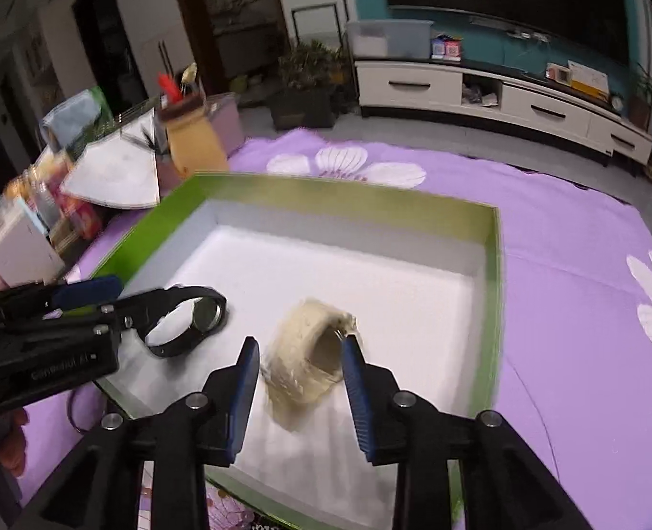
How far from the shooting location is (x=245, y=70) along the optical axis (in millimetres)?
2676

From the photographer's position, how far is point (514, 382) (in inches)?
6.45

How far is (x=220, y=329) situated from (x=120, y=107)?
4120 mm

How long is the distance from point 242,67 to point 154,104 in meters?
2.938

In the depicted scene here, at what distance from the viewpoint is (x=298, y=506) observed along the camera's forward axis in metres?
0.129

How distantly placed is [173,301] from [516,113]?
5.986ft

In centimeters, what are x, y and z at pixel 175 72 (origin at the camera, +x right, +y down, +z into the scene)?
(-134.3, -179.2, 202.8)

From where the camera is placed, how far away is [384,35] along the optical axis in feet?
4.056

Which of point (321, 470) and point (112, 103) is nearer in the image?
point (321, 470)

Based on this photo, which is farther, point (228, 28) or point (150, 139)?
point (228, 28)

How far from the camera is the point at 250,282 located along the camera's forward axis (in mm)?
256

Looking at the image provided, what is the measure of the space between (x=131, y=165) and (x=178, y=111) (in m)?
0.153

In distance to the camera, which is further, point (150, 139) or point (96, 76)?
point (96, 76)

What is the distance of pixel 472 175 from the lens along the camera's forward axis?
1.113ft

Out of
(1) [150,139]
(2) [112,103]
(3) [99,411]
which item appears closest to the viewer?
(3) [99,411]

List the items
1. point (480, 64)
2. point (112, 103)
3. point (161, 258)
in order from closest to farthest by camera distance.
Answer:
point (161, 258) < point (480, 64) < point (112, 103)

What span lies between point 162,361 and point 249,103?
8.957 feet

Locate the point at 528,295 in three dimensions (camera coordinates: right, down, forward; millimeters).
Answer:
(175, 25, 209)

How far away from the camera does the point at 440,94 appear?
1368mm

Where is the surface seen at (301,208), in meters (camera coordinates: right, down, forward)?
(-0.021, -0.049, 0.250)

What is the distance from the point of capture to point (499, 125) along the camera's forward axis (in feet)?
4.479

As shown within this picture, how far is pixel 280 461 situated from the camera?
0.150m

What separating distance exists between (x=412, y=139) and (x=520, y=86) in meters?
0.747
